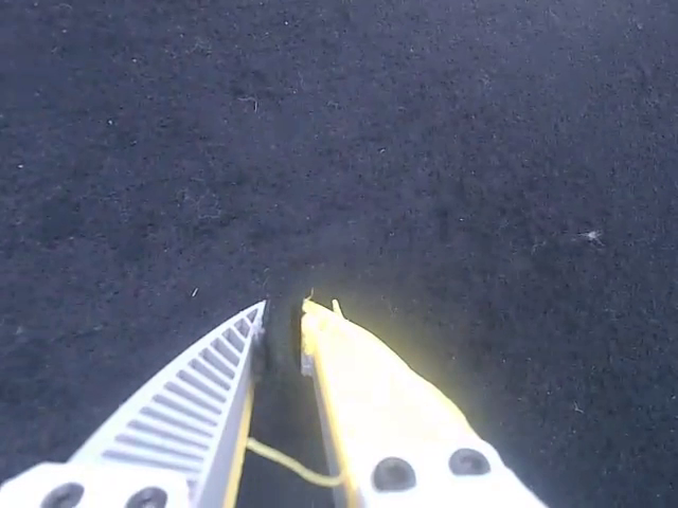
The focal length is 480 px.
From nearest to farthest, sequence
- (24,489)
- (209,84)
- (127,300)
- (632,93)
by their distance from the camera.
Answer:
1. (24,489)
2. (127,300)
3. (209,84)
4. (632,93)

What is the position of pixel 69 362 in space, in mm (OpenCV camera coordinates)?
(-74, 33, 139)

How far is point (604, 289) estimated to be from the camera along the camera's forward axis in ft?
0.691

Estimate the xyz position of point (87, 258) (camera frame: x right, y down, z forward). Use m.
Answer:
(-0.075, 0.003, 0.151)

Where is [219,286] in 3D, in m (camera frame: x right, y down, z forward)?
(-0.036, 0.013, 0.161)

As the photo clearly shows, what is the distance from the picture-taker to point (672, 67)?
0.981ft

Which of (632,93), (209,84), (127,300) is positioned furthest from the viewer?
(632,93)

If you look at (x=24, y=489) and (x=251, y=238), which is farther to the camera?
(x=251, y=238)

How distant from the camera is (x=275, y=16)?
20.9cm

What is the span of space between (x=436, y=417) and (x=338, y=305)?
3.30 inches

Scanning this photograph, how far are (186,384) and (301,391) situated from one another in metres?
0.058

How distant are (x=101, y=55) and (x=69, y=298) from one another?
91mm

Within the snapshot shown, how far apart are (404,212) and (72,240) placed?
0.392 feet

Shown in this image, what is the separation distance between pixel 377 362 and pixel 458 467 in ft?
0.108

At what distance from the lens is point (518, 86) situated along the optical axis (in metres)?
0.244

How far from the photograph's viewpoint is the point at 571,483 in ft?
0.574

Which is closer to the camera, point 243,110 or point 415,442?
point 415,442

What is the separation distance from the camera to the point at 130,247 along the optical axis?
0.156m

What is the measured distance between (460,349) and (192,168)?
118mm

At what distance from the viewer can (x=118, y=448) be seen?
0.083 meters

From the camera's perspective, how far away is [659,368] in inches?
8.10

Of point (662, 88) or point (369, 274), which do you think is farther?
point (662, 88)

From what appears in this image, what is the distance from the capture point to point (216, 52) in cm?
19.3
